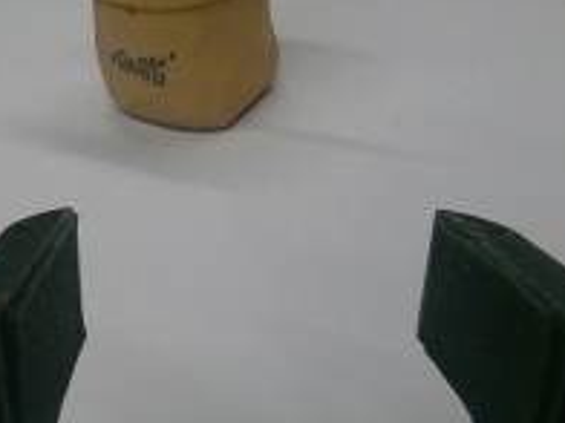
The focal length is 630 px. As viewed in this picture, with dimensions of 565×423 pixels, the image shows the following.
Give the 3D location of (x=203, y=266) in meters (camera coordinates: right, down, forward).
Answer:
(-0.028, 0.019, 0.218)

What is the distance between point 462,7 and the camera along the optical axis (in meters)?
0.357

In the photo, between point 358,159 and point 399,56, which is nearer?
point 358,159

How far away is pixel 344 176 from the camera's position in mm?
251

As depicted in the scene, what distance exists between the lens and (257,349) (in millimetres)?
189

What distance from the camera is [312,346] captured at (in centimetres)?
18.8

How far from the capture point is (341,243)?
22.2 cm

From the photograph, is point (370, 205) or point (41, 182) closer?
point (370, 205)

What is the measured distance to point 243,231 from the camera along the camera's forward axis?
0.231m

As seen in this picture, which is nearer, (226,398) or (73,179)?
(226,398)

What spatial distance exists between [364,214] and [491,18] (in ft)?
0.551

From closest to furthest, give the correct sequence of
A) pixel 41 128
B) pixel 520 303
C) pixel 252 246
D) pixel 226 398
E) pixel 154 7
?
pixel 520 303 → pixel 226 398 → pixel 252 246 → pixel 154 7 → pixel 41 128

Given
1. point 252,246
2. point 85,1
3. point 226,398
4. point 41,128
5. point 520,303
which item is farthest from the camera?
point 85,1

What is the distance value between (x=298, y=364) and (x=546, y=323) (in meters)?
0.116

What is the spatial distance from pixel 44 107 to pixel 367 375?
8.83 inches

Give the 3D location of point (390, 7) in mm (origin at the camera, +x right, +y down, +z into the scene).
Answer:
(59, -115, 368)

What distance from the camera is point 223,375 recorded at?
182 millimetres

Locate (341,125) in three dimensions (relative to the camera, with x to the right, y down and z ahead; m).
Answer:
(0.025, -0.037, 0.279)

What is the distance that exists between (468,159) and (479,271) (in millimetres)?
171

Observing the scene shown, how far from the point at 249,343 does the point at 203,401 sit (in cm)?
2.4

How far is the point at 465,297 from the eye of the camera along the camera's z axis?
93mm

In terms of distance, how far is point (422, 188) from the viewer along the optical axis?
0.793ft

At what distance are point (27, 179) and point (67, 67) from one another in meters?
0.107
